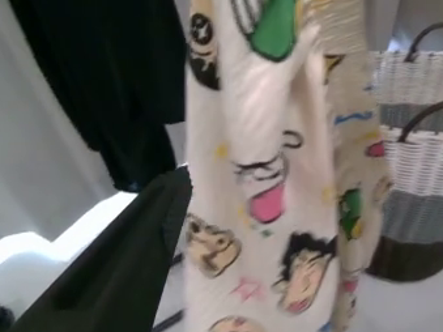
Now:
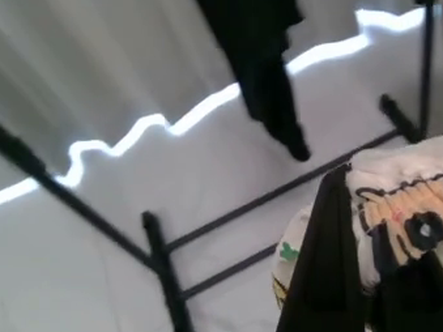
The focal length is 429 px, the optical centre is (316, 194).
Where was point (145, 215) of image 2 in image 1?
out of view
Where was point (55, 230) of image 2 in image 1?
out of view
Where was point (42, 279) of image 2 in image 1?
out of view
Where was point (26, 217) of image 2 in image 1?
out of view
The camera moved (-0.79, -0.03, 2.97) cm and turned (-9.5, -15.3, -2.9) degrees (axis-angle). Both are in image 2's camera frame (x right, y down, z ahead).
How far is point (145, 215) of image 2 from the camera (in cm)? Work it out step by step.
In image 1: out of view, so can't triangulate
Depth ≈ 108.1 cm
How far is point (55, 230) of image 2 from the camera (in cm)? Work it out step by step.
In image 1: out of view, so can't triangulate
Depth ≈ 111.0 cm
